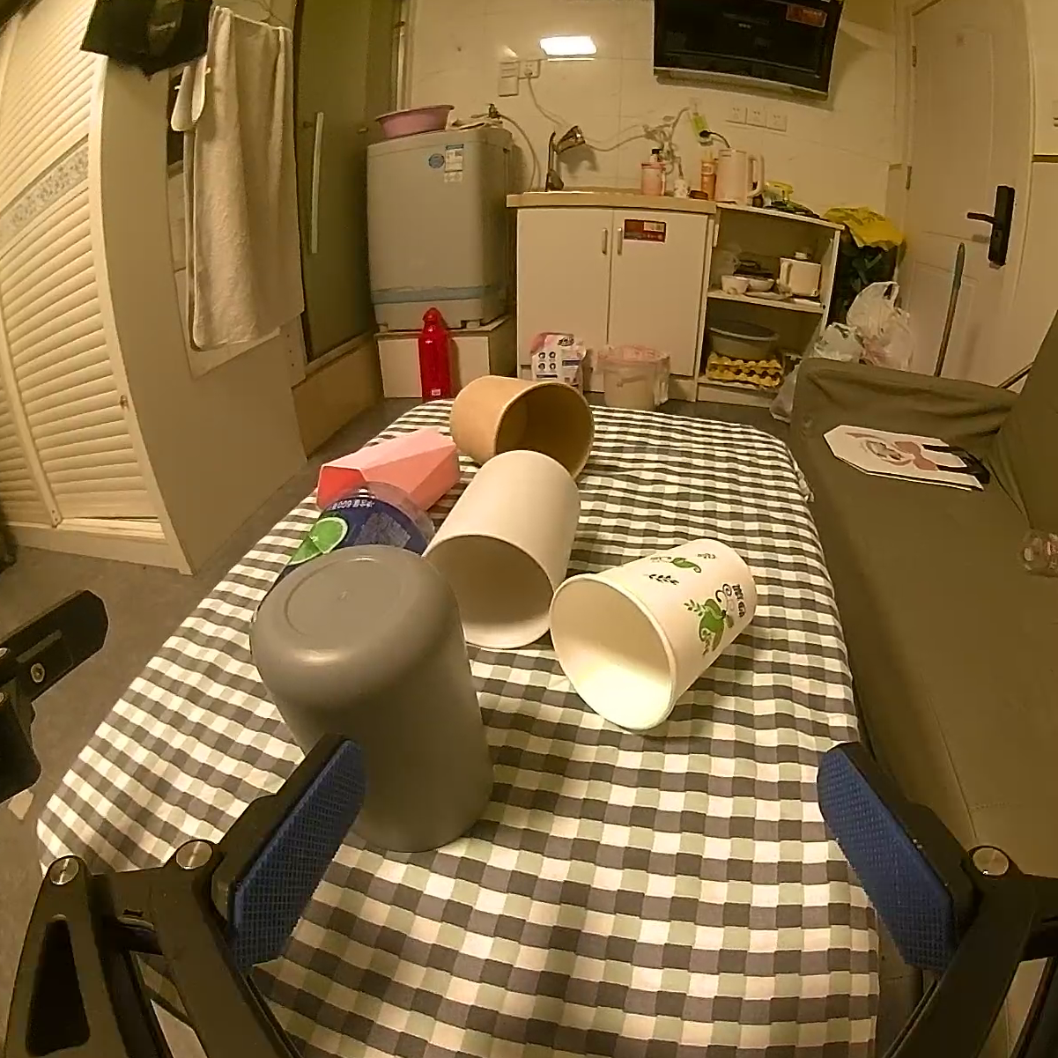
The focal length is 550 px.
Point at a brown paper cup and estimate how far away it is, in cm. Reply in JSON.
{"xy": [525, 425], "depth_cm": 42.1}
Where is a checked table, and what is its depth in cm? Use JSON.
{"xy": [613, 874], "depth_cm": 18.4}
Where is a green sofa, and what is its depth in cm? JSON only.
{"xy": [947, 624], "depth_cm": 60.4}
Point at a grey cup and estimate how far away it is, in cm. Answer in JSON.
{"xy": [373, 698], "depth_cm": 13.7}
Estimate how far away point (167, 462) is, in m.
0.966
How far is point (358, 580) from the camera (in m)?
0.158
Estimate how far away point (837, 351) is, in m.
1.767
